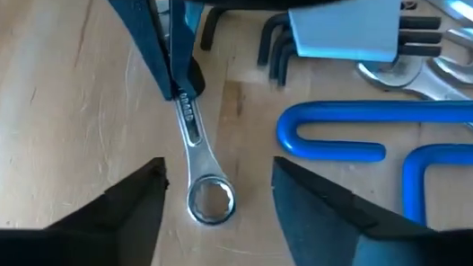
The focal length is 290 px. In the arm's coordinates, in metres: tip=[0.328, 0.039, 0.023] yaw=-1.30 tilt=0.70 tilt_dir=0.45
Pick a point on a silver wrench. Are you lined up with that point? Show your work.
Silver wrench: at (410, 77)
Spot straight below the gripper: (226, 180)
Offset right in the picture ~ 0.089 m
Offset up in the picture ~ 0.046 m
Picture right, in the arm's axes = (cos(yaw), sin(yaw)) = (cos(-1.30), sin(-1.30)) = (0.267, -0.964)
Picture up, in the arm's axes = (-sin(yaw), cos(yaw)) = (0.964, 0.267)
Move = offset right * picture right + offset up * picture up = 0.089 * (0.267, -0.964) + 0.046 * (0.964, 0.267) = (0.068, -0.074) m
New position = tip + move = (0.328, 0.039) + (0.068, -0.074) = (0.396, -0.035) m
Length of the move = sqrt(0.068**2 + (-0.074)**2) = 0.100 m
Lined up (within 0.02 m)? 0.100 >= 0.02, so no
